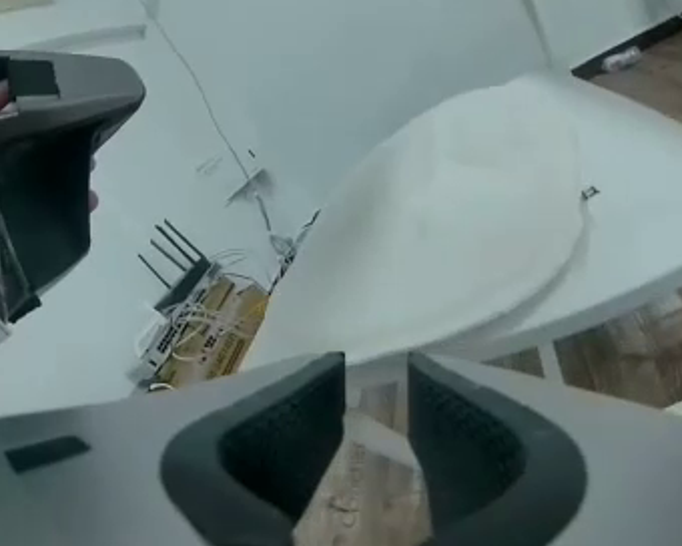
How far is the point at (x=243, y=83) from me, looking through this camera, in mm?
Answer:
1226 millimeters
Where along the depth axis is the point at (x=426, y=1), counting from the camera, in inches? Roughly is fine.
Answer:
32 inches
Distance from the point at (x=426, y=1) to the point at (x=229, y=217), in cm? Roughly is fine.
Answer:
118 centimeters
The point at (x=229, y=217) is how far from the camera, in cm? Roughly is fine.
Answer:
125 centimeters
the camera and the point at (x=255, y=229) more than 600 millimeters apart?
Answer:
Yes
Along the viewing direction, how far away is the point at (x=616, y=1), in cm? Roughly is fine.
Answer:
58 centimeters
